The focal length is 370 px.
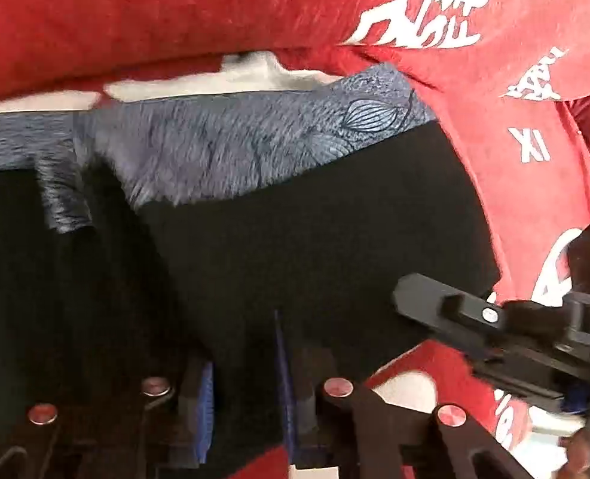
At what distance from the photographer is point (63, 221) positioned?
0.139 m

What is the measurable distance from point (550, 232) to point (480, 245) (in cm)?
30.4

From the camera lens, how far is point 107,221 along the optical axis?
13.1 centimetres

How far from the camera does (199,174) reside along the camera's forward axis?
0.468ft

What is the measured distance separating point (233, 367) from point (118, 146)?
9.8 cm

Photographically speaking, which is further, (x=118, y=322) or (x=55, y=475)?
(x=118, y=322)

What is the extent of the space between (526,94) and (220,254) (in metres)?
0.493

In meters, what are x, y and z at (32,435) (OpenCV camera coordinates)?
(-0.052, 0.042, 0.054)

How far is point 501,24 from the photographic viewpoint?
24.8 cm

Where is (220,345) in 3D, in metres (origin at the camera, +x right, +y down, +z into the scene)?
(-0.025, 0.038, 0.125)

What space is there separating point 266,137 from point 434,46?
0.584ft

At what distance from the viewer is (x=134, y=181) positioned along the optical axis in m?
0.133

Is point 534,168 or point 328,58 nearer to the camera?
point 328,58

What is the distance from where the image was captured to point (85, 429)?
6.0 centimetres

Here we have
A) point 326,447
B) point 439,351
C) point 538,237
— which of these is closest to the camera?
point 326,447

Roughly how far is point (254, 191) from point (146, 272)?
0.054m

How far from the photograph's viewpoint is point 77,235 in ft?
0.458

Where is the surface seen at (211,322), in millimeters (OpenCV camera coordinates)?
(-29, 30, 127)

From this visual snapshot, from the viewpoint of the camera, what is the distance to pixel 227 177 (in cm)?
14.6

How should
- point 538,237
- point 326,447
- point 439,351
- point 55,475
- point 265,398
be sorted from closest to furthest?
point 55,475
point 326,447
point 265,398
point 439,351
point 538,237

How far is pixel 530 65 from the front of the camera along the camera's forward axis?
0.345 meters

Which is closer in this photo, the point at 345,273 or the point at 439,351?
the point at 345,273

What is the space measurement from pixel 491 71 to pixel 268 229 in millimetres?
324
